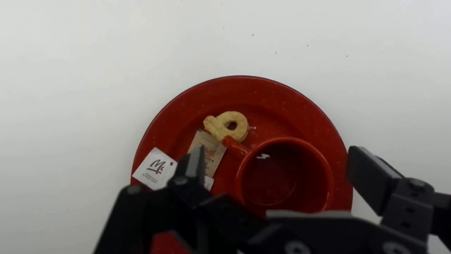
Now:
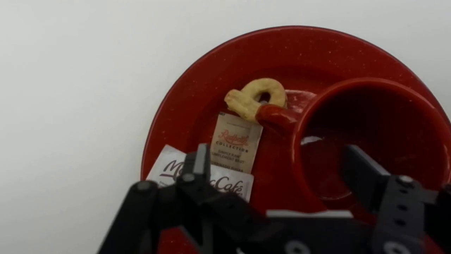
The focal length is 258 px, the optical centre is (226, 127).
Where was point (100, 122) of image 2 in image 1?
[104, 119]
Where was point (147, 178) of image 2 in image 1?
[136, 171]
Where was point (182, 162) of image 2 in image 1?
[164, 162]
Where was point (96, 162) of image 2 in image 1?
[97, 148]
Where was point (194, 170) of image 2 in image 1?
on the gripper
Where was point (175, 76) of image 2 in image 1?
[169, 94]
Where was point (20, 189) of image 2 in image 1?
[34, 159]
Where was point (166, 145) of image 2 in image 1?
[154, 147]
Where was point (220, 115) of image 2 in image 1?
[198, 131]
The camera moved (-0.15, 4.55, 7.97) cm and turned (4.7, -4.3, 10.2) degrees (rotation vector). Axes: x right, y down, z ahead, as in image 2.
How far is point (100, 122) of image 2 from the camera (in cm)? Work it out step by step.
Same point in image 1: (104, 119)
Lens distortion: small
Without the rotation = (104, 119) rotated by (-4.7, 4.3, -10.2) degrees = (129, 159)
Parallax in y = 159 - 122 = 37 px
Pixels from centre = 159 - 127 = 32 px
Depth = (focal length × move down - pixels from centre × move ahead) / parallax = (258 × 4.55 - 32 × 7.97) / 37 = (1173.9 - 255.04) / 37 = 918.86 / 37 = 24.8 cm
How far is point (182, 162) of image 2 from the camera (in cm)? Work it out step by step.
Same point in image 1: (164, 162)
Lens distortion: small
Without the rotation = (164, 162) rotated by (-4.7, 4.3, -10.2) degrees = (192, 192)
Parallax in y = 192 - 162 = 30 px
Pixels from centre = 192 - 127 = 65 px
Depth = (focal length × move down - pixels from centre × move ahead) / parallax = (258 × 4.55 - 65 × 7.97) / 30 = (1173.9 - 518.05) / 30 = 655.85 / 30 = 21.9 cm
